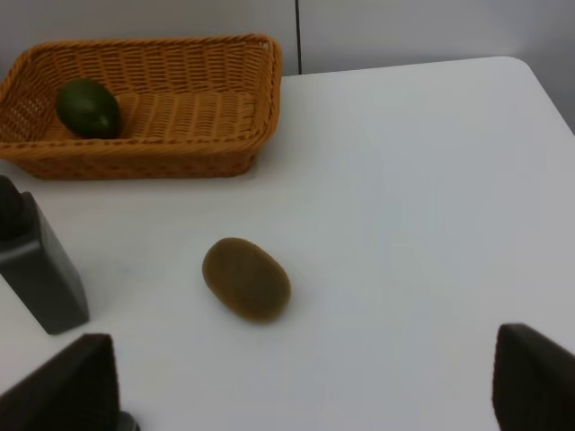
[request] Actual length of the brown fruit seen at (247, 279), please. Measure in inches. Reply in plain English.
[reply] Physically, the brown fruit seen at (247, 279) is about 3.2 inches in length.
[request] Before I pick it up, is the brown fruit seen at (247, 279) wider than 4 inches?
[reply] No.
